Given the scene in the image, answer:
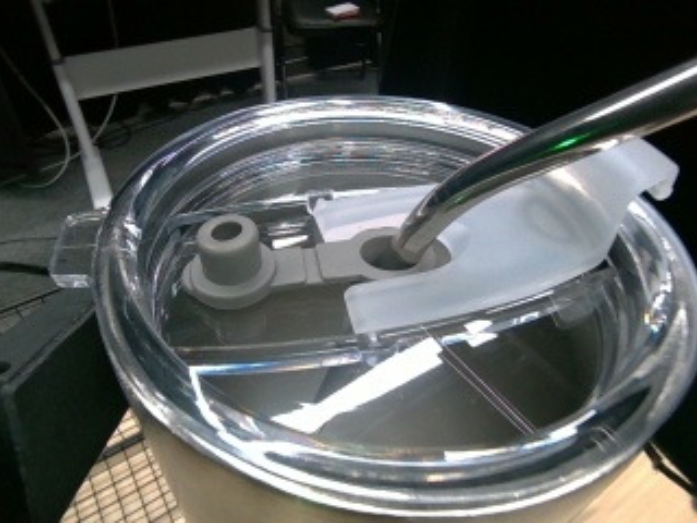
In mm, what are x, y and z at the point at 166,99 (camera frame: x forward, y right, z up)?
(2126, -842, 750)

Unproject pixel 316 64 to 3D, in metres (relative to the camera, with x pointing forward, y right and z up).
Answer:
(2.428, -0.167, 1.020)

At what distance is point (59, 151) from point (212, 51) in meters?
0.72

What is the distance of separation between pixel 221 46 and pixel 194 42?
0.330 ft

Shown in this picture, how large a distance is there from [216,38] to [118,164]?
0.61 metres

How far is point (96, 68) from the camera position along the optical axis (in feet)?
5.22

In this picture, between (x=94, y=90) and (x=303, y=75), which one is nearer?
(x=94, y=90)

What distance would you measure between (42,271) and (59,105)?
2.453 feet

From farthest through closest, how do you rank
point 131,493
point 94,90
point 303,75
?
1. point 303,75
2. point 94,90
3. point 131,493

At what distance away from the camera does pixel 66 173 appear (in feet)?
5.65

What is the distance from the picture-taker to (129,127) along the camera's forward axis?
2000 mm

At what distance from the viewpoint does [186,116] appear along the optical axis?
2.11 m

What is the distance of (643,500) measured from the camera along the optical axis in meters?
0.33

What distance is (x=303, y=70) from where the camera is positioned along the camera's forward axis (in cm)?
240.7

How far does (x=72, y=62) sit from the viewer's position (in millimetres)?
1544

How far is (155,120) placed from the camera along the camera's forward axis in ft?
6.77

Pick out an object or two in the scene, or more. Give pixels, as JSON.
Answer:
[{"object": "clear lid", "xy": [408, 371]}, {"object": "metal straw", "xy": [569, 129]}]
